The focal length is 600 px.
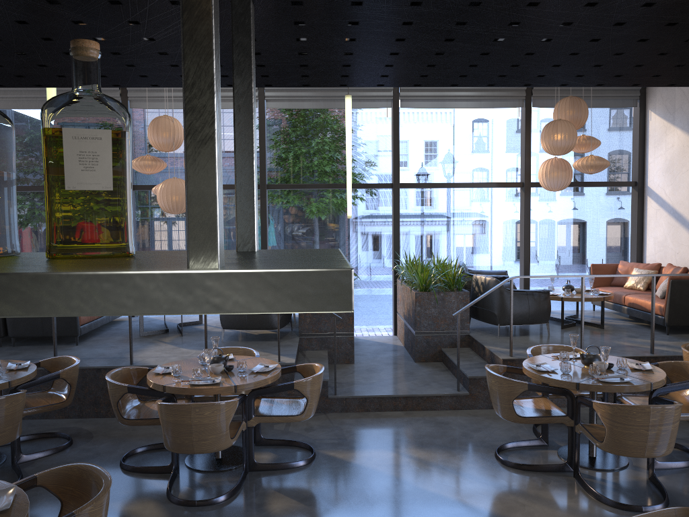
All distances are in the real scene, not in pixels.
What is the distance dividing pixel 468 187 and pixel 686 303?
11.4 feet

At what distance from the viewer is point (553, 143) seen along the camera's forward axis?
25.7 feet

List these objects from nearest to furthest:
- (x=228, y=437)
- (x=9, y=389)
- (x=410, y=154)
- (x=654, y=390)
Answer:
(x=228, y=437) → (x=654, y=390) → (x=9, y=389) → (x=410, y=154)

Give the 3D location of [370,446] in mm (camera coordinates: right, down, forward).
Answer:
(228, 1659, 5263)

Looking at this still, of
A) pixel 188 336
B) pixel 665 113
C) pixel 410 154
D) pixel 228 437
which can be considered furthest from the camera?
pixel 410 154

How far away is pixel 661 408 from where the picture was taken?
3910mm

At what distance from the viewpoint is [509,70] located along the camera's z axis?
1283 mm

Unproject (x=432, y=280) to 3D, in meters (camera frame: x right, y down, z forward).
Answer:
(1.12, 0.28, 7.58)

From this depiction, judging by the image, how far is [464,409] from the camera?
625cm

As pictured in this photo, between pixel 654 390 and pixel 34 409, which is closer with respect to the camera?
pixel 654 390

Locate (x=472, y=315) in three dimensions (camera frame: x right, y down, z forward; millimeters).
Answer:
(1686, 752, 7889)

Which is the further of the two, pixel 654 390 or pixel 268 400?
pixel 268 400

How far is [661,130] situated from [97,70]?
9.77m

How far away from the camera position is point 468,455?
5.04 m

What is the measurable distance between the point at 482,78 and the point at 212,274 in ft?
3.34

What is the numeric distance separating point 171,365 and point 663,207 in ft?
24.9

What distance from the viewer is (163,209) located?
7.76 m

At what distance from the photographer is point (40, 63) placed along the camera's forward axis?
3.91ft

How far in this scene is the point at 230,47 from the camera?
110cm

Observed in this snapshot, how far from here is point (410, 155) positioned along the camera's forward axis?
26.3m

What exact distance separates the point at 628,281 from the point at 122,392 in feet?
23.9

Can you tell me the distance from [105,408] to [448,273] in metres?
4.35

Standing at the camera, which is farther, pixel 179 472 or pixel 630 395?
pixel 630 395
